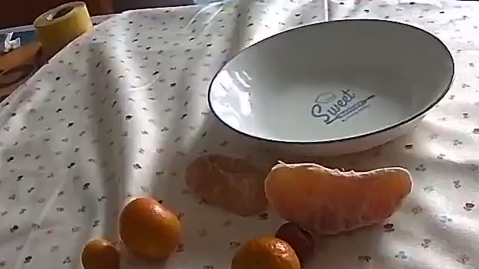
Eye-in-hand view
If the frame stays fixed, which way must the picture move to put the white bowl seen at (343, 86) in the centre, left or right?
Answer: left
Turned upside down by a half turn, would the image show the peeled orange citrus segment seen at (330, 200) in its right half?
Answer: no
